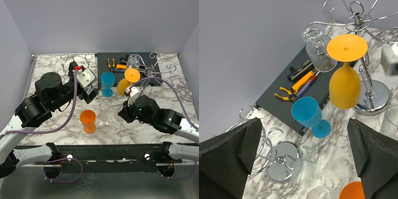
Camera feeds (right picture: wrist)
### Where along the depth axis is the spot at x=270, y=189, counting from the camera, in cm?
56.9cm

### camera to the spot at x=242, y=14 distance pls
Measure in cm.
62.4cm

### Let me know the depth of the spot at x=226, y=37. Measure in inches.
24.3in

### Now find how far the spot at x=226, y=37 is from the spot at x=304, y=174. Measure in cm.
56.2cm

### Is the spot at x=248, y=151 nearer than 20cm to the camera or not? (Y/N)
Y

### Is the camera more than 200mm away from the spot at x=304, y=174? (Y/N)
Y

